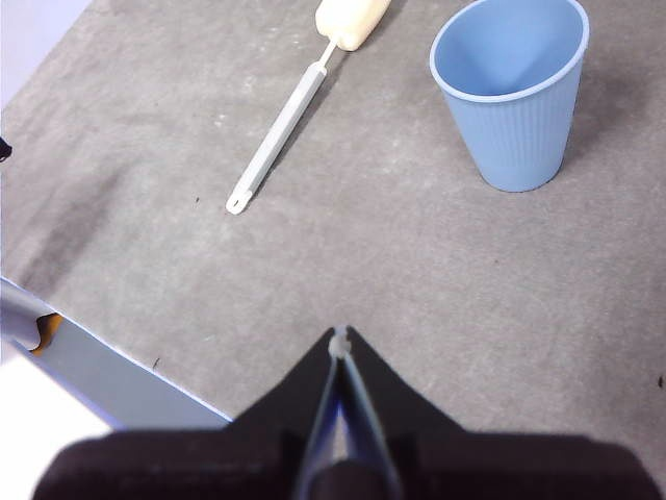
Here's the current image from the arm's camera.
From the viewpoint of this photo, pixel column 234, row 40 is 57 cm away.
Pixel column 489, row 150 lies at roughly 29 cm from the camera.
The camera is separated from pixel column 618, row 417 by 25 cm.
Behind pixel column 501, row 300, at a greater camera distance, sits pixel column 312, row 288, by 6 cm.
